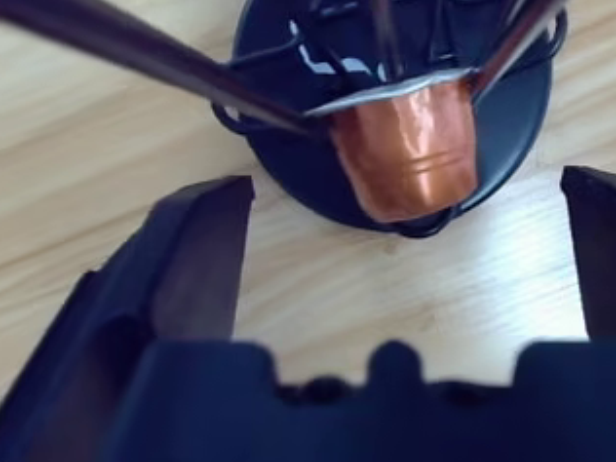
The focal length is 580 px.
Which one's further back, pixel (x=447, y=0) or pixel (x=283, y=238)? pixel (x=283, y=238)
What's the depth of pixel (x=242, y=291) in this frame? 220 mm
Okay, how far behind pixel (x=527, y=238) does pixel (x=20, y=355) sit? 41 mm
Find the distance between pixel (x=283, y=20) and the camera. 198 mm
Estimate the distance between the camera and pixel (x=457, y=369). 209 mm
Please determine how far apart pixel (x=283, y=20) and pixel (x=457, y=369) are. 138 mm
